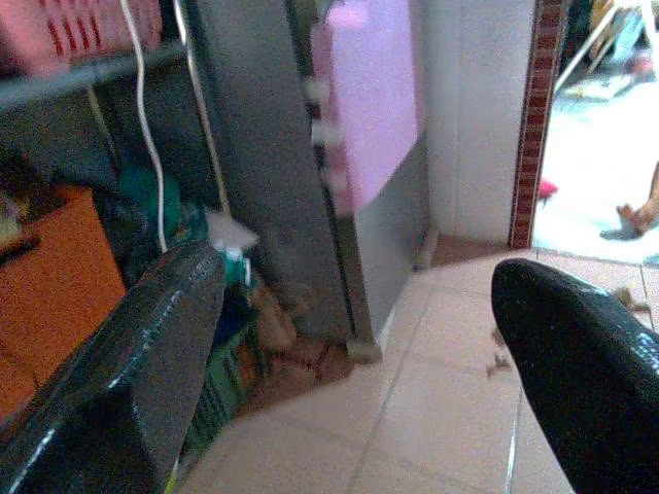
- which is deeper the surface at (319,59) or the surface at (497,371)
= surface at (497,371)
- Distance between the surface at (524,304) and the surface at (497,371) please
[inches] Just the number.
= 39.8
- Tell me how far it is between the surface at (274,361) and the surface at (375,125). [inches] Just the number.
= 24.5
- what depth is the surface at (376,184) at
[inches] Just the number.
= 34.5
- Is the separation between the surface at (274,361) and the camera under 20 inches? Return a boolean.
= false
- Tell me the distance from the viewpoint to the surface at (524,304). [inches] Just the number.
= 3.4
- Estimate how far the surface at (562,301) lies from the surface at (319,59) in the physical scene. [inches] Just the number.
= 27.2
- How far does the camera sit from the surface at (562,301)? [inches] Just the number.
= 2.9
